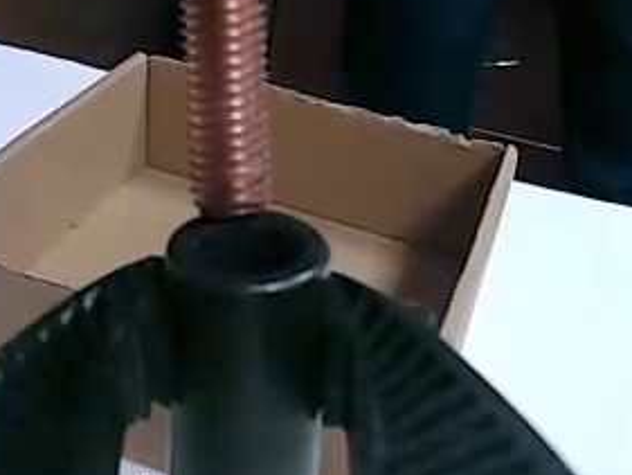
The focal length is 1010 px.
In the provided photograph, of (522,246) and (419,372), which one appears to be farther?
(522,246)

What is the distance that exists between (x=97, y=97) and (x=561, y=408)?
0.199m

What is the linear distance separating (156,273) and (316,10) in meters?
1.245

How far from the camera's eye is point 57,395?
0.346ft

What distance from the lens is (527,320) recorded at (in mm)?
378

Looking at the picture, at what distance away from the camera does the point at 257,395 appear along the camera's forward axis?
0.127 meters

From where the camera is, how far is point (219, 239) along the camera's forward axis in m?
0.127

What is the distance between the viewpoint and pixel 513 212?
44.7cm

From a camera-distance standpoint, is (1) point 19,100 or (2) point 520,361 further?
(1) point 19,100

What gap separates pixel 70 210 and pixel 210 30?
26.9 centimetres

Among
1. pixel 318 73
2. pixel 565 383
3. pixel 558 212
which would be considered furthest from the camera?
pixel 318 73

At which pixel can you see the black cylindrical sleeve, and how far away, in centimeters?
(248, 415), 12.8 centimeters

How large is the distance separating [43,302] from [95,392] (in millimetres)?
183

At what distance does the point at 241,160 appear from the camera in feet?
0.434

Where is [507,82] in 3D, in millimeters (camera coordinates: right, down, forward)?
(283, -230, 1498)

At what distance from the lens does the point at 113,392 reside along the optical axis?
0.112m

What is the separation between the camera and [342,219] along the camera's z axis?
430 millimetres

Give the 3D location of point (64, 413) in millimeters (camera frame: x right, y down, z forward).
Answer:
(-25, 18, 103)
